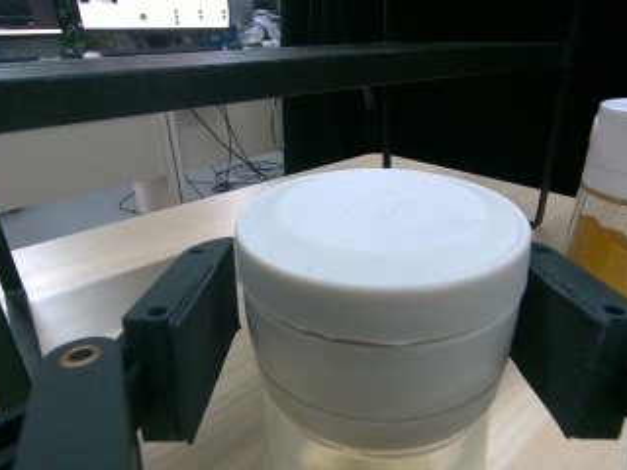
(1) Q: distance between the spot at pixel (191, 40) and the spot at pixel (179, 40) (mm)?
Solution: 46
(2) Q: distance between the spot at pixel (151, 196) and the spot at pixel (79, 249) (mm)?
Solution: 1148
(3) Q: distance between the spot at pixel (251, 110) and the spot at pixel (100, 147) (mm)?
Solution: 538
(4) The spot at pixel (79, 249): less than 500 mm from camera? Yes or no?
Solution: yes
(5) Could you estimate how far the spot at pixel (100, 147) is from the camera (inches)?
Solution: 50
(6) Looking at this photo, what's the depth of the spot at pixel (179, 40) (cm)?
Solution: 164
